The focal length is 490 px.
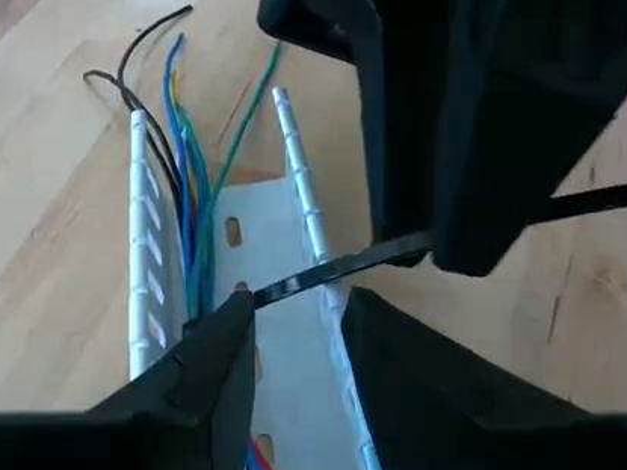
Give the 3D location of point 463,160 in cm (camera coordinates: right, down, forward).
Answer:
(2.8, -1.4, 9.6)

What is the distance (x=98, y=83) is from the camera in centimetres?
23.3

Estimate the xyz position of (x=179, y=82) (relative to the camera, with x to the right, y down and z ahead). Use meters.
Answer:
(-0.067, -0.075, 0.234)

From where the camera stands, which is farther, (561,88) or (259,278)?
(259,278)

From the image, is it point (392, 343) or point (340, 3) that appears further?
point (340, 3)

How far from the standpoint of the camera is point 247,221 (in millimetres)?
191

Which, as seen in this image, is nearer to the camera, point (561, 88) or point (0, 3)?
point (561, 88)

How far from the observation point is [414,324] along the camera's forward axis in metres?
0.089

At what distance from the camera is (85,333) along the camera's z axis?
6.46 inches

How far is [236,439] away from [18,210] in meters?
0.166

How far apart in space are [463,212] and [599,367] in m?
0.098

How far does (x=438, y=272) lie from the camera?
0.597 feet

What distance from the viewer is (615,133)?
0.220m

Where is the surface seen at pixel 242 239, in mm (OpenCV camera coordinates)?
(-28, 2, 187)

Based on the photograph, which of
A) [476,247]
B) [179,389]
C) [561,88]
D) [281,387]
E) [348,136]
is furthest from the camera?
[348,136]

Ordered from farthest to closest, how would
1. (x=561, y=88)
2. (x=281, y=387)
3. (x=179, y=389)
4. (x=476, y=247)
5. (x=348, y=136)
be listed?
(x=348, y=136), (x=281, y=387), (x=476, y=247), (x=561, y=88), (x=179, y=389)

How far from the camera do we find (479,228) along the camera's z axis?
10.6cm

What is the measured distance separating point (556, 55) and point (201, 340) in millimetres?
73

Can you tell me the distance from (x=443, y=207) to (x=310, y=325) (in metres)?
0.078

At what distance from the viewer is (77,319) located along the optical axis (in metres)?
0.166

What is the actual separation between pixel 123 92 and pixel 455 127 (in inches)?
7.26

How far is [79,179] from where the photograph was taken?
20.1 centimetres
